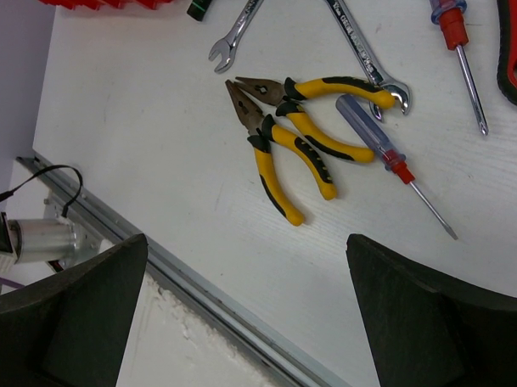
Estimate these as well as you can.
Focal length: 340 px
Moving the silver wrench seen at (378,75) which way, left or right, would make it less off-centre in the picture? -> Left
If the silver wrench seen at (378,75) gets towed away from the middle of the image, which side goes first, left or right? -> Right
Discarding the one that sits higher in the picture, which of the silver wrench seen at (378,75) or the blue-and-red screwdriver seen at (447,5) is kept? -> The silver wrench
